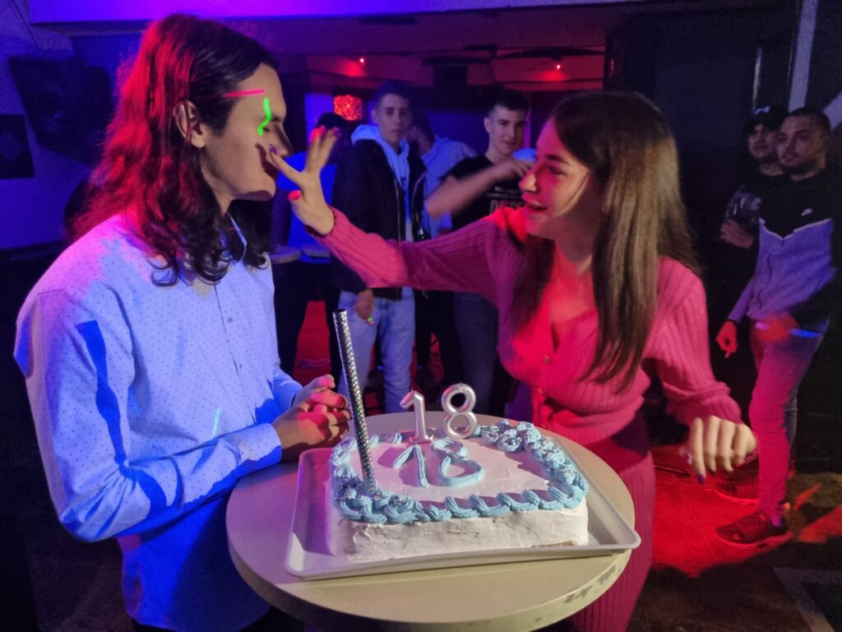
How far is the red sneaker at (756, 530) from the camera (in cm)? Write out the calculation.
Opposite edges: (727, 542), (784, 518)
Real span across the view: about 25.8 cm
Apparent span = sqrt((784 - 727)^2 + (542 - 518)^2) = 62 px
Focal length: about 630 px
Depth = focal length * real span / apparent span = 630 * 25.8 / 62 = 262.2 cm
